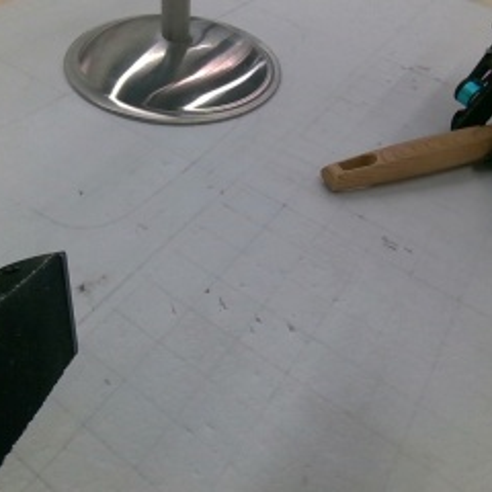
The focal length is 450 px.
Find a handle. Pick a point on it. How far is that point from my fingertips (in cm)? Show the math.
Where the fingertips would meet: at (280, 275), depth ≈ 11.4 cm
Handle: at (439, 152), depth ≈ 25.5 cm
Ahead = object depth - fingertip depth = 25.5 - 11.4 = 14.1 cm
Right of the fingertips ≈ 10.4 cm
Down from the fingertips ≈ -6.1 cm
Distance = √(ahead² + right² + down²) = √(14.1² + 10.4² + (-6.1)²) = 18.6 cm
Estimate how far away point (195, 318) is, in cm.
18.4
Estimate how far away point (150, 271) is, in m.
0.197
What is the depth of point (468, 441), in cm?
16.3
